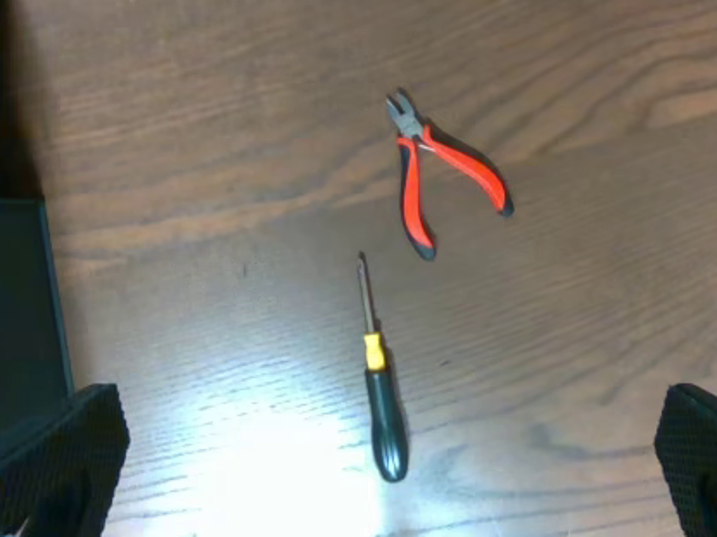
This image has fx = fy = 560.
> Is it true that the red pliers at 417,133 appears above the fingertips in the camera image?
Yes.
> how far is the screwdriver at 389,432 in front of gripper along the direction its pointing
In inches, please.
8.2 in.
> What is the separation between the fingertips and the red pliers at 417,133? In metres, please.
0.287 m.
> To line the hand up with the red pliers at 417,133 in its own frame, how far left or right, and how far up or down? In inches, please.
Right: 0.7 in; down: 1.0 in.
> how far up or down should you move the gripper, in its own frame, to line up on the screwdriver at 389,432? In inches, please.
Down: 8.1 in.
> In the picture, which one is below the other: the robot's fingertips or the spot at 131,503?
The spot at 131,503.
